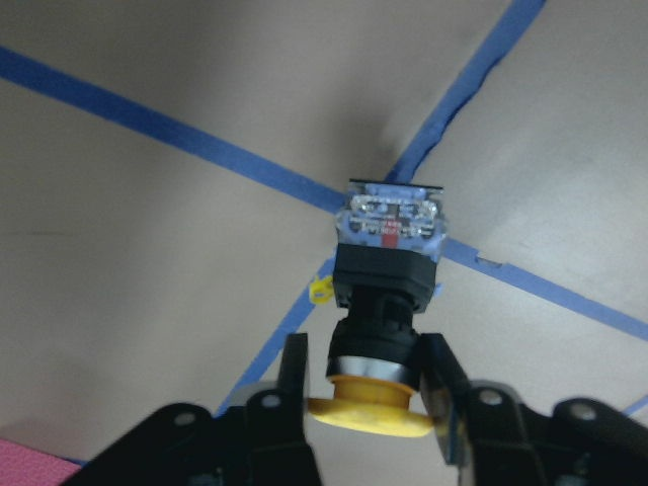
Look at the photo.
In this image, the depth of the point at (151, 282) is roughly 198 mm.
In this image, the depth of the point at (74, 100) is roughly 149 mm.
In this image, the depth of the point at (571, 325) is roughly 241 mm.
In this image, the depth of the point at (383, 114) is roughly 160 mm.
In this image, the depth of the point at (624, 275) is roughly 221 mm.
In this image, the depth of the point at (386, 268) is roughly 145 mm.
